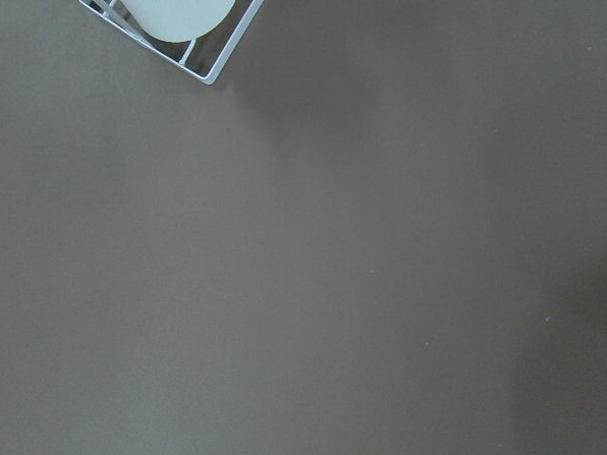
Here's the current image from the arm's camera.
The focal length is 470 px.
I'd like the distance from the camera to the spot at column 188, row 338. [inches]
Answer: 15.1
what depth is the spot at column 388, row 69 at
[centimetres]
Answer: 36.9
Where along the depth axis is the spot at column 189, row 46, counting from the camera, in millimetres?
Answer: 377
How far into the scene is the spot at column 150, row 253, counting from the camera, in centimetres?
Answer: 38.8
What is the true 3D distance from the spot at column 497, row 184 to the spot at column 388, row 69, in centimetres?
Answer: 12.1
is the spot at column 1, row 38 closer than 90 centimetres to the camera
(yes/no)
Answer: Yes.
